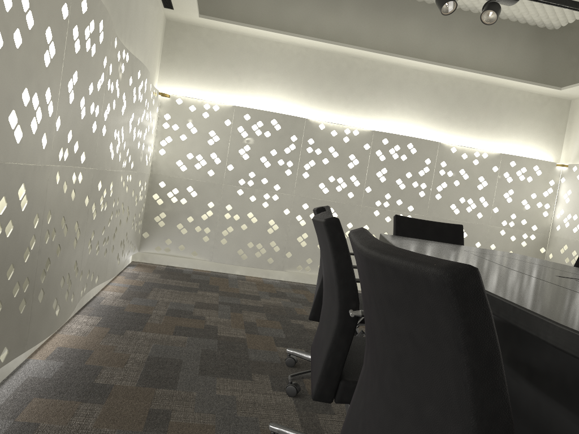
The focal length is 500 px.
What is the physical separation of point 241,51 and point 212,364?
9.46ft

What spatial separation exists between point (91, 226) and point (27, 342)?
30.1 inches

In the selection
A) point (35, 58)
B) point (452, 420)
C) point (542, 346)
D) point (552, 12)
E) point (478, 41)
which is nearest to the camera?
point (452, 420)

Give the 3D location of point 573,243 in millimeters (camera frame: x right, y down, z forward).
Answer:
(2389, 226, 4225)

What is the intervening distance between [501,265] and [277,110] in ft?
9.46

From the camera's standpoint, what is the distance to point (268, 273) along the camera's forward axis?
439cm

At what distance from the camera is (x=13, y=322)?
161cm

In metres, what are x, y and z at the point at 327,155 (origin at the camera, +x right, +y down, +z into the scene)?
(0.32, -0.52, 4.24)

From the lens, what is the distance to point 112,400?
5.59 ft

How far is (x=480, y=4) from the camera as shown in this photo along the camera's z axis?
401 cm

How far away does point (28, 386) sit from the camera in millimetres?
1717

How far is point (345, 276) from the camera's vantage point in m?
1.19

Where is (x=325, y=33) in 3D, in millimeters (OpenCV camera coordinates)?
(308, -1572, 4297)

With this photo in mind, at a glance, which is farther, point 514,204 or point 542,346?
point 514,204

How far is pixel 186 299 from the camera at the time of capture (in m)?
3.23

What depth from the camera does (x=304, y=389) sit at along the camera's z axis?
6.78ft

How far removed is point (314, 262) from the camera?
4.31m

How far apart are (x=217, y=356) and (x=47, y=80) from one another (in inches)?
53.4

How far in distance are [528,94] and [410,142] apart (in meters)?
1.28

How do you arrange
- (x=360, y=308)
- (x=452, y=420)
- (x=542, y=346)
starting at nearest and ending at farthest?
(x=452, y=420)
(x=542, y=346)
(x=360, y=308)

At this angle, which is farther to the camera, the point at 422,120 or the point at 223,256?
the point at 422,120

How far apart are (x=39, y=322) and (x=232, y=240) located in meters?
2.41
